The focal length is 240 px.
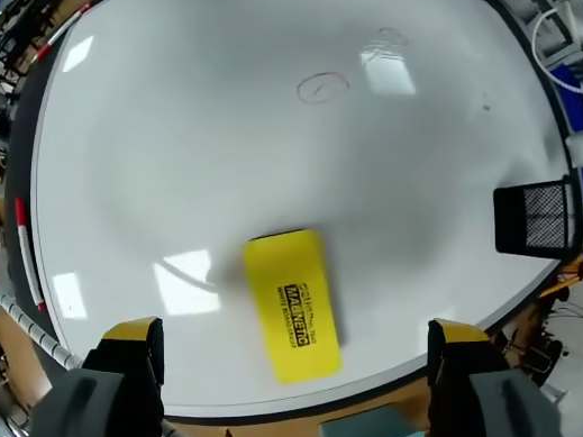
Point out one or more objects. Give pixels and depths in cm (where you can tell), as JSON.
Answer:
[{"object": "eraser", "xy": [292, 306], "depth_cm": 14.3}, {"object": "mesh cup", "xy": [536, 216]}, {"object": "marker", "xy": [28, 255]}]

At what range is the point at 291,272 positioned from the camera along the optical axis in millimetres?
145

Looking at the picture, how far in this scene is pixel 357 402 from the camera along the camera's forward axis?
0.568ft

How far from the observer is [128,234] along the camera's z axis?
16.1 cm

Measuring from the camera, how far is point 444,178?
182 millimetres

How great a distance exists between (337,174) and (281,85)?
0.288 ft

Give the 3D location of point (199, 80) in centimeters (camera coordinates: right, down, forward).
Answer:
(-8.0, -12.0, 16.9)

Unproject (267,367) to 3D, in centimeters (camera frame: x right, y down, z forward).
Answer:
(-2.0, 12.3, 16.7)

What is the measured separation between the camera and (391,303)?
6.90 inches

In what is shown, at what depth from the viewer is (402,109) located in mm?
181

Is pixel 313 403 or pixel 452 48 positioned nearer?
pixel 313 403

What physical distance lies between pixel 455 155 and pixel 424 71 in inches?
3.80

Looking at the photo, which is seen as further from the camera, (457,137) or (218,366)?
(457,137)

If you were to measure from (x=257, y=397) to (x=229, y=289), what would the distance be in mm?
107

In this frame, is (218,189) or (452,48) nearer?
(218,189)

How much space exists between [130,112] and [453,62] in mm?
357

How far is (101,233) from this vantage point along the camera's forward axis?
15.8 centimetres

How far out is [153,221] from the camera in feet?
0.534
